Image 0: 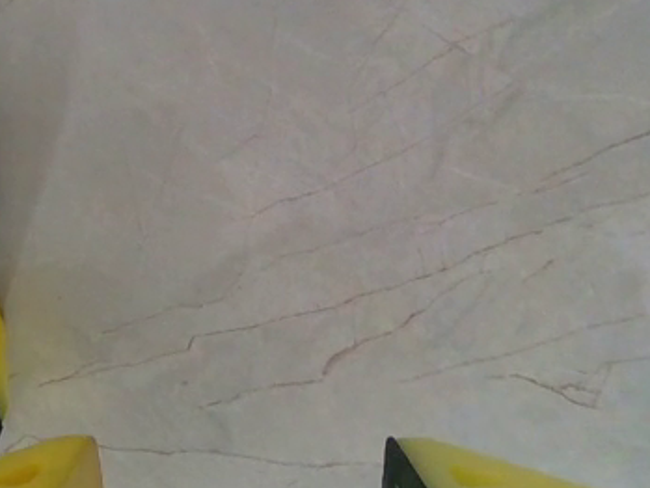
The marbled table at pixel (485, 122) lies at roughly 160 mm from the camera.
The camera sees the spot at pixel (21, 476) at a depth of 77 mm.
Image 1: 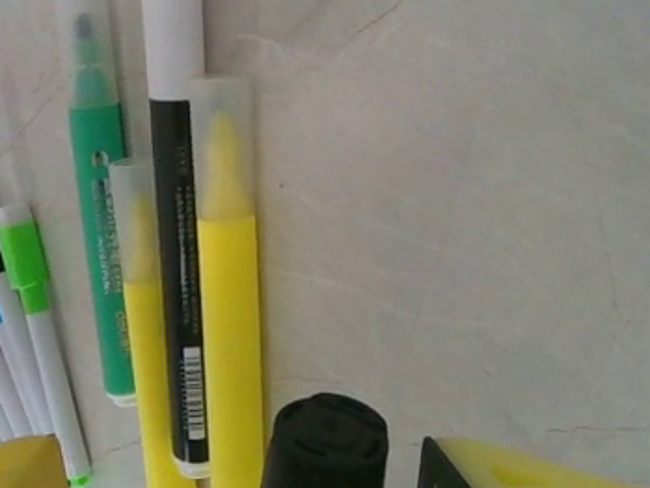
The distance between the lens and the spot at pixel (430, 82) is 149 mm.
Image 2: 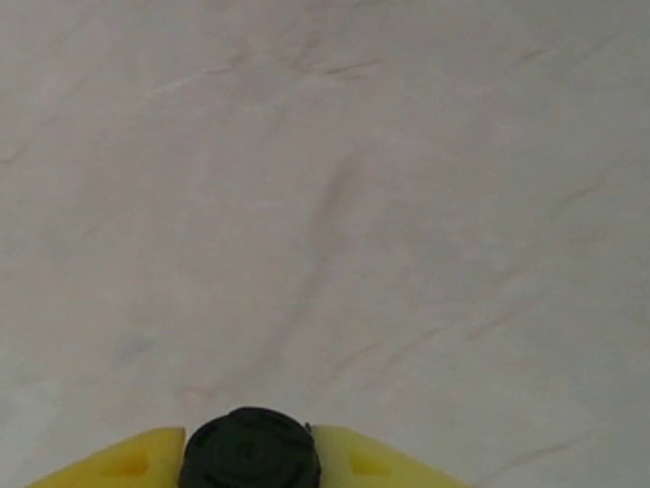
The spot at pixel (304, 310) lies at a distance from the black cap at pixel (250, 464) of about 86 mm.
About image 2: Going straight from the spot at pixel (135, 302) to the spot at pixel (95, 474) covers 107 mm.
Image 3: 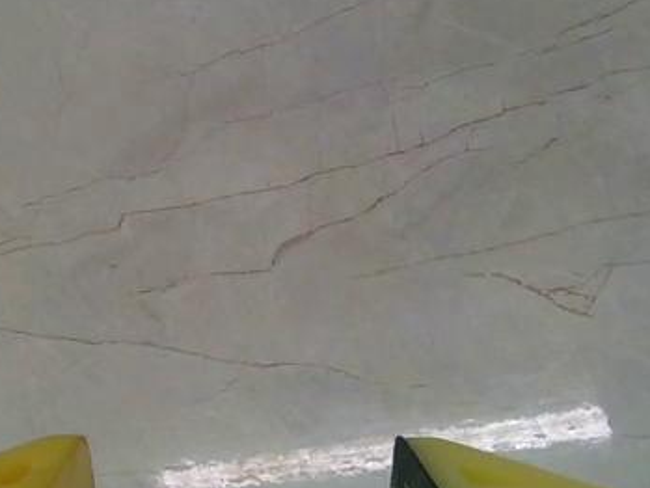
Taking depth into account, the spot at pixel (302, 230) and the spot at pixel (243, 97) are 28 mm apart.
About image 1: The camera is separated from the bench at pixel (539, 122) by 138 mm.
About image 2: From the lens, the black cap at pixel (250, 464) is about 81 mm away.
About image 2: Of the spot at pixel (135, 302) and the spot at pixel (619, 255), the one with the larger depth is the spot at pixel (135, 302).
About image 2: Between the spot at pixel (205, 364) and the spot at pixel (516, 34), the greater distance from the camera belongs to the spot at pixel (205, 364).
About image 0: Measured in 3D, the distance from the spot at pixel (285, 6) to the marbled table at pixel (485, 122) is 52 mm.
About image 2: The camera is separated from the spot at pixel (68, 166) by 178 mm.
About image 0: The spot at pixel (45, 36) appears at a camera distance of 182 mm.
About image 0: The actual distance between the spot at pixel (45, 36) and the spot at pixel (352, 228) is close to 95 mm.
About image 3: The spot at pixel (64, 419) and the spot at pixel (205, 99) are 87 mm apart.
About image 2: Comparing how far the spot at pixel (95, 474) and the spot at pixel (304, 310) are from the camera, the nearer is the spot at pixel (95, 474).
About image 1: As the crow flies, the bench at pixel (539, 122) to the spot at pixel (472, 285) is 37 mm.
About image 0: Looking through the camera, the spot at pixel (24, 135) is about 187 mm away.
